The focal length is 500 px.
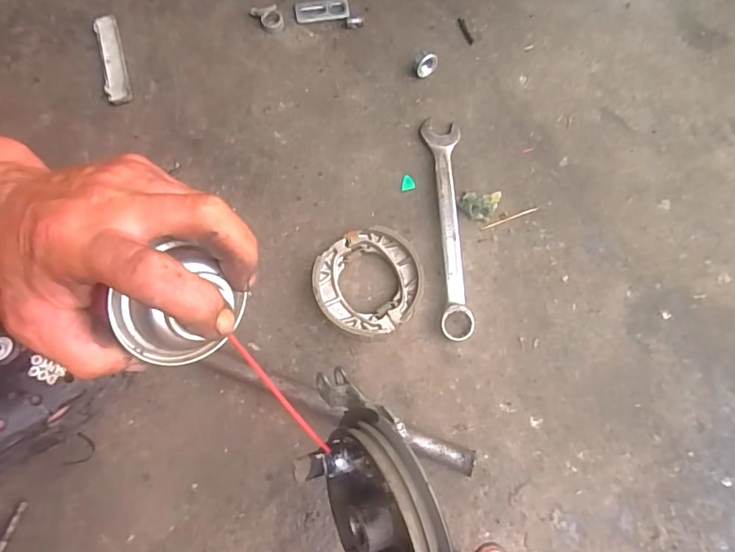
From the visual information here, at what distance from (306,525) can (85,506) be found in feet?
0.61

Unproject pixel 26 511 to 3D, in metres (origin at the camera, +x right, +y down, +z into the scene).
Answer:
(-0.282, 0.195, 0.410)

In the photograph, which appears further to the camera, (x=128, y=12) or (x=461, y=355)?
(x=128, y=12)

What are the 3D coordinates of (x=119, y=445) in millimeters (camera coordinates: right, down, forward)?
(-215, 147, 431)

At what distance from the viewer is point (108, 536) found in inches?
15.97

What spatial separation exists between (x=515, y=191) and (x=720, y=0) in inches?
13.79

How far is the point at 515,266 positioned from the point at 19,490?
1.564 ft

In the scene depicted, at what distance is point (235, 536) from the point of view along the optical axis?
40.5 centimetres

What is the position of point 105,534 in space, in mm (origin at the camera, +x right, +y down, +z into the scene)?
(-215, 212, 406)

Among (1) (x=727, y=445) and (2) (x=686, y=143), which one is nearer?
(1) (x=727, y=445)

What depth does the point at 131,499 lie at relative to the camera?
41.5cm

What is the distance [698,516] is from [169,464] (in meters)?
0.44

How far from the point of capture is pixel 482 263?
47.8cm

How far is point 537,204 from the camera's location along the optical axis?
1.626ft

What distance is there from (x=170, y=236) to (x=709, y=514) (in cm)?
46.4

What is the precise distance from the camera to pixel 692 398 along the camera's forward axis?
43.1 cm

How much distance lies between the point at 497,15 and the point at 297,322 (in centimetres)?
41.0

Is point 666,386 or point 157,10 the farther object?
point 157,10

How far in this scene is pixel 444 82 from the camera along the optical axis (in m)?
0.54

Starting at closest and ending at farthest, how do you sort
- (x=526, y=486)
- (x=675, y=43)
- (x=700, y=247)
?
(x=526, y=486), (x=700, y=247), (x=675, y=43)

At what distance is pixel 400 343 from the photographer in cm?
45.3

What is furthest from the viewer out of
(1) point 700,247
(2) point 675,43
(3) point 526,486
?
(2) point 675,43

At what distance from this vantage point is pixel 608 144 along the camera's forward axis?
512 mm
